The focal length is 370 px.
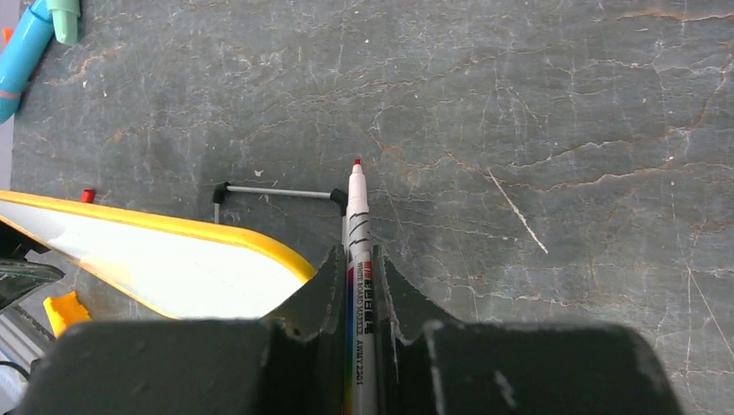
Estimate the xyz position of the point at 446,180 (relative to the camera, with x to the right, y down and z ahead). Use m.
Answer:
(0.059, -0.021, 0.274)

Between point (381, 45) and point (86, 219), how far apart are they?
0.227 meters

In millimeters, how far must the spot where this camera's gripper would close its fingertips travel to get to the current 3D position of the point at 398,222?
147

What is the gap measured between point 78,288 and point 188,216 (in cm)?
26.1

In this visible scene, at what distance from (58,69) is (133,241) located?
0.485m

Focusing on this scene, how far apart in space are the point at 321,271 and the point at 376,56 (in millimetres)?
231

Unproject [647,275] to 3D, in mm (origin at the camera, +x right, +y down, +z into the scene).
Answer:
(170, 40, 223)

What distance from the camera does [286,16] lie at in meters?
0.329

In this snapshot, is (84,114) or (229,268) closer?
(229,268)

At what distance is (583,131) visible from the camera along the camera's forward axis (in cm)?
23.3

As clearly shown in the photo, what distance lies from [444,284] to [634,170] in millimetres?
142

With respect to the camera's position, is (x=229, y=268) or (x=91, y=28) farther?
(x=91, y=28)

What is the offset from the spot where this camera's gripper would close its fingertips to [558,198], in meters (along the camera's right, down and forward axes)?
(0.127, -0.024, 0.092)

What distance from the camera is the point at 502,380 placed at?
3.0cm

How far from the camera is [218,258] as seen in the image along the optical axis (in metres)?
0.154

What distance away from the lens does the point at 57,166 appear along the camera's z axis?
0.522 metres

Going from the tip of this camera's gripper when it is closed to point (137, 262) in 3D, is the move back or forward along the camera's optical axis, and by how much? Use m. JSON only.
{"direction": "forward", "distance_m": 0.072}

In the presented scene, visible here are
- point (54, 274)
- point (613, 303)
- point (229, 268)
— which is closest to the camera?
point (229, 268)

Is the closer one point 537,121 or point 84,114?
point 537,121

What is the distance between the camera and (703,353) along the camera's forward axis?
8.43 inches

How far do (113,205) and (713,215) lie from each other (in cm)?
57.4

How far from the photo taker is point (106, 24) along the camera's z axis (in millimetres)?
447

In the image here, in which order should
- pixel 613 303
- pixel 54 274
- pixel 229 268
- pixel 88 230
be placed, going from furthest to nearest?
pixel 54 274 > pixel 613 303 > pixel 88 230 > pixel 229 268

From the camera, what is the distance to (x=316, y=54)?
0.317m

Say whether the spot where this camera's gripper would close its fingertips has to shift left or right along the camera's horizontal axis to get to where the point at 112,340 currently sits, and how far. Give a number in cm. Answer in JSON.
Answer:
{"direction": "left", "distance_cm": 2.1}

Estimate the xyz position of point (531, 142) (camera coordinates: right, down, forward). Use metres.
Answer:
(0.110, -0.044, 0.247)

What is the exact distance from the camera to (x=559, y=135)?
0.239 m
